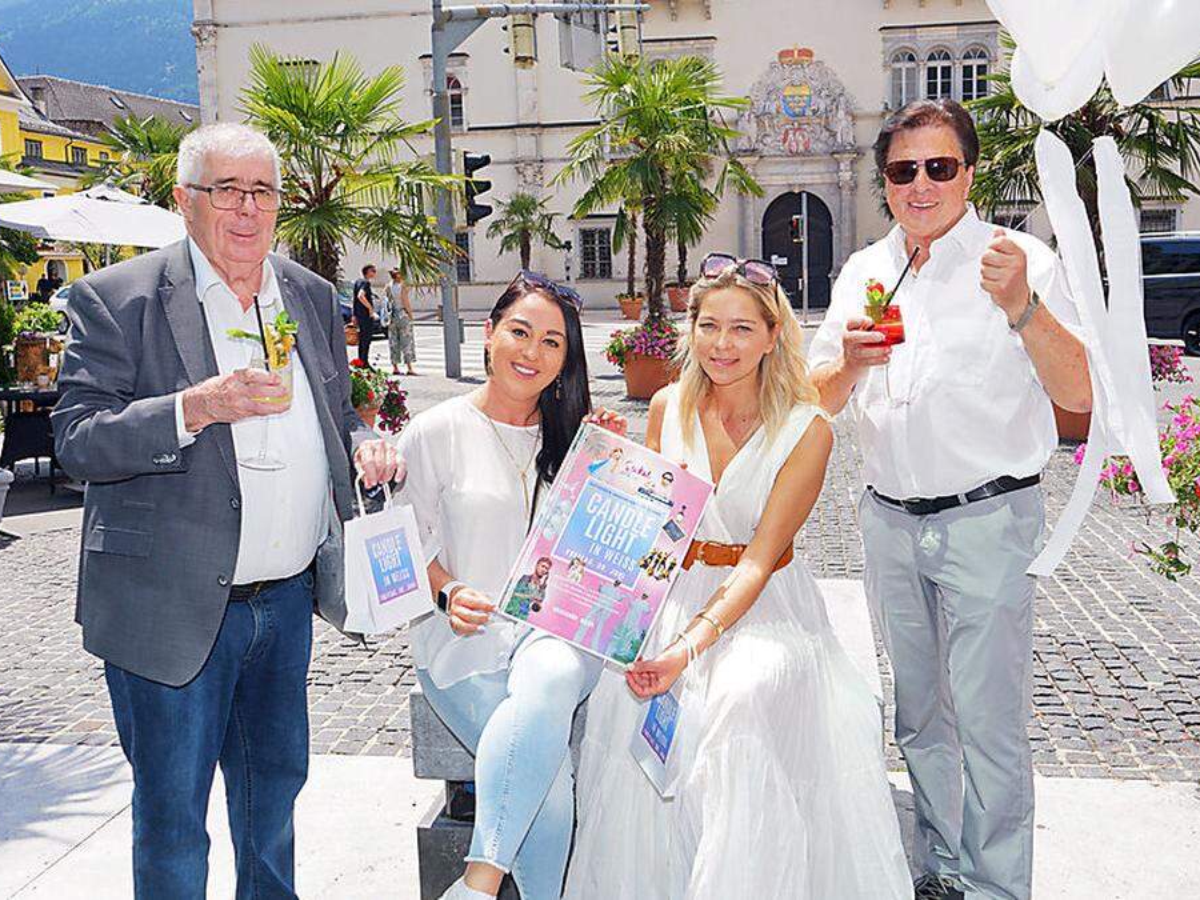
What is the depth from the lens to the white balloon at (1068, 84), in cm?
306.1
